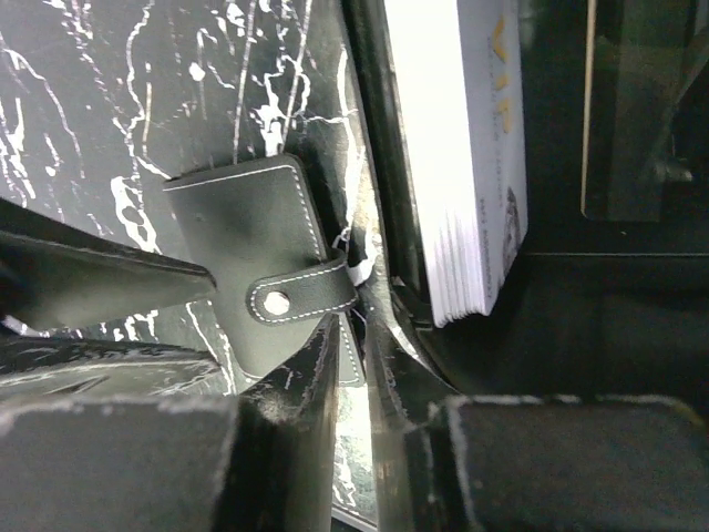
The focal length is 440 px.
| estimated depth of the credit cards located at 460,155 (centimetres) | 8 |
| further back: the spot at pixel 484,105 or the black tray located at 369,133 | black tray located at 369,133 |
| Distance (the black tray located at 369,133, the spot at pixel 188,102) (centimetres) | 10 |
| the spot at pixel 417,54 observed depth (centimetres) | 8 |
